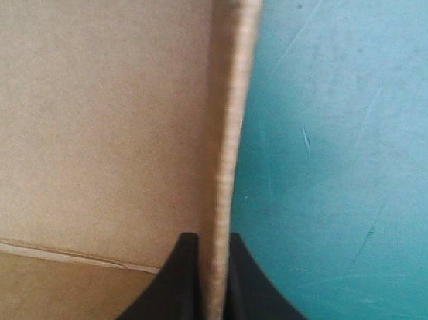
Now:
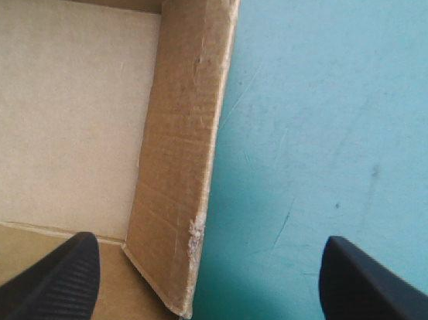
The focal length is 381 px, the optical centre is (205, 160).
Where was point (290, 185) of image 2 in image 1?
[379, 183]
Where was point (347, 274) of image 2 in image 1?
on the gripper
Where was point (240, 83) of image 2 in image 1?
[298, 7]
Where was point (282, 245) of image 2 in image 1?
[357, 274]
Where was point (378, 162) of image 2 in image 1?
out of view
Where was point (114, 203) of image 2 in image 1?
[95, 211]
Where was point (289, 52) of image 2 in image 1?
out of view
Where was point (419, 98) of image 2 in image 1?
out of view
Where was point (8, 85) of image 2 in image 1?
out of view
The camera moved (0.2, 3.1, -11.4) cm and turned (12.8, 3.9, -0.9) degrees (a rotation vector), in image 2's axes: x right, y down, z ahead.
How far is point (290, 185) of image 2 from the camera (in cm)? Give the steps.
Same point in image 1: (379, 183)
Lens distortion: small
Corrected for the turn = (379, 183) rotated by (-12.8, -3.9, 0.9) degrees = (354, 272)
Parallax in y = 272 − 185 = 87 px
Pixels from centre = 272 − 160 = 112 px
Depth = (focal length × move down − pixels from centre × move ahead) ÷ parallax = (381 × 3.1 − 112 × (-11.4)) ÷ 87 = (1181.1 − (-1276.8)) ÷ 87 = 2457.9 ÷ 87 = 28.3 cm
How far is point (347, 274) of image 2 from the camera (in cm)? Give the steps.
Same point in image 1: it moves with the camera, so can't triangulate
Estimated depth ≈ 10.1 cm
